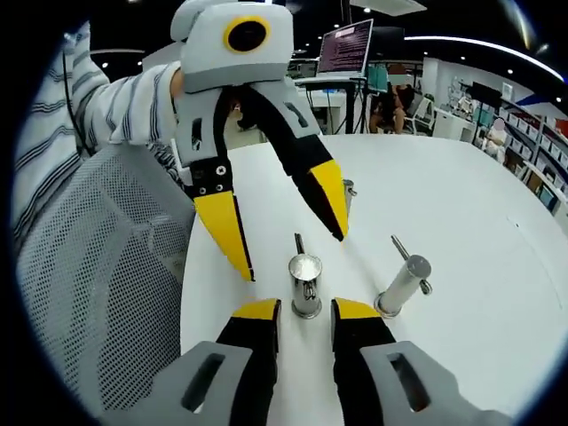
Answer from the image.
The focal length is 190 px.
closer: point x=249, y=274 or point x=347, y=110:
point x=249, y=274
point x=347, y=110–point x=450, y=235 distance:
697 mm
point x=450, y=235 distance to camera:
192 mm
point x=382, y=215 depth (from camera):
231 mm
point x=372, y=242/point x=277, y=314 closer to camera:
point x=277, y=314
